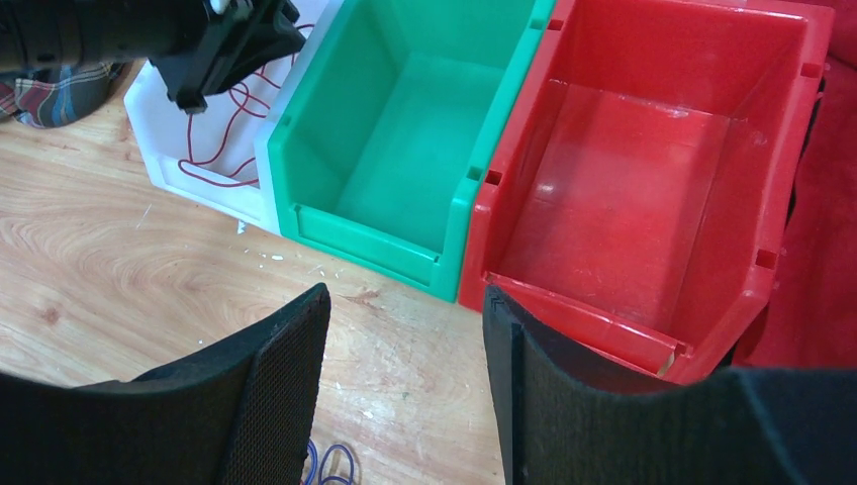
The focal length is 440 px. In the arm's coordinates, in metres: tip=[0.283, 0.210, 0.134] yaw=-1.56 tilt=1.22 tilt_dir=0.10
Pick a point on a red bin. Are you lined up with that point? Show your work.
Red bin: at (627, 172)
Where the gripper would land if lowered vertically: (461, 339)
Error right in the image ≈ 0.106 m
Error up in the image ≈ 0.098 m
Image right, in the arm's axes = (cos(yaw), sin(yaw)) = (cos(-1.56), sin(-1.56)) = (0.011, -1.000)
Image up, in the arm's axes = (-sin(yaw), cos(yaw)) = (1.000, 0.011)
Move = error right × image right + error up × image up = 0.106 × (0.011, -1.000) + 0.098 × (1.000, 0.011) = (0.099, -0.105) m
Goal = tip + move = (0.283, 0.210) + (0.099, -0.105) = (0.382, 0.105) m
Length of the move = √(0.099² + (-0.105)²) = 0.144 m
Lined up (within 0.02 m)? 0.144 ≥ 0.02, so no
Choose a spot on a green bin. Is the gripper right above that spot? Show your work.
Green bin: at (404, 111)
Where the gripper would land if lowered vertically: (461, 339)
Error right in the image ≈ -0.036 m
Error up in the image ≈ 0.162 m
Image right, in the arm's axes = (cos(yaw), sin(yaw)) = (cos(-1.56), sin(-1.56)) = (0.011, -1.000)
Image up, in the arm's axes = (-sin(yaw), cos(yaw)) = (1.000, 0.011)
Move = error right × image right + error up × image up = -0.036 × (0.011, -1.000) + 0.162 × (1.000, 0.011) = (0.162, 0.038) m
Goal = tip + move = (0.283, 0.210) + (0.162, 0.038) = (0.445, 0.248) m
Length of the move = √(0.162² + 0.038²) = 0.166 m
Lined up (within 0.02 m)? 0.166 ≥ 0.02, so no
